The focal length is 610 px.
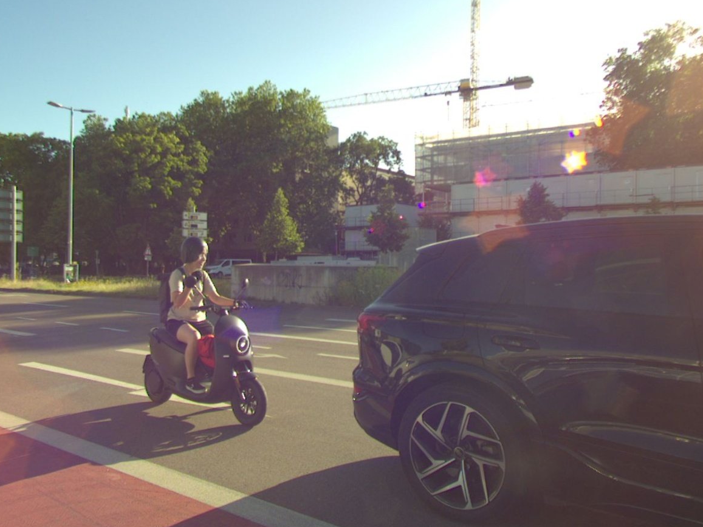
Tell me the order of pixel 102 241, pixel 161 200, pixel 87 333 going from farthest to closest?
1. pixel 102 241
2. pixel 161 200
3. pixel 87 333

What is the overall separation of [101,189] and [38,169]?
18240mm

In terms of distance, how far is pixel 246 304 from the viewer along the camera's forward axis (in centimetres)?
568

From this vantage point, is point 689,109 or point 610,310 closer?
point 610,310

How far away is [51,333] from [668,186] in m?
44.6

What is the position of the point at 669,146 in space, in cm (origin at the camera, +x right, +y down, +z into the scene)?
(2538, -915, 5060)

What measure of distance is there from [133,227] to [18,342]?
52.0 m

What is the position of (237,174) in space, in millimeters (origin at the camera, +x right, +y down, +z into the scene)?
(-13784, -10369, 71745)

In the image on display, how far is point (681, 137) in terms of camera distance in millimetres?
56596

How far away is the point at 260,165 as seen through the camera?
240 feet

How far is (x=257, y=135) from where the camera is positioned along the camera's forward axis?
77.7 meters

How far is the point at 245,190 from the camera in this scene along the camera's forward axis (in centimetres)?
7305

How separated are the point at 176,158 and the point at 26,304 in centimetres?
4805

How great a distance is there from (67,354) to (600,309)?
27.8 feet

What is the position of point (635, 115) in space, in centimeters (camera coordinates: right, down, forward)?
(2533, -1297, 5627)

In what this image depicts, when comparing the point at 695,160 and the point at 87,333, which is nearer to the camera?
the point at 87,333

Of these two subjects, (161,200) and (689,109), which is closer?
(689,109)

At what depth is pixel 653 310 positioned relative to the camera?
9.75 ft

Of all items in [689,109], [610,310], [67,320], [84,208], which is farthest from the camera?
[84,208]

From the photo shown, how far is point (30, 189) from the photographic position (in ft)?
248

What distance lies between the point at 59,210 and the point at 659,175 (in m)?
57.0

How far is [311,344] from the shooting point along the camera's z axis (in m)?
10.2

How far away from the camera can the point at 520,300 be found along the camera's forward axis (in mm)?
3338
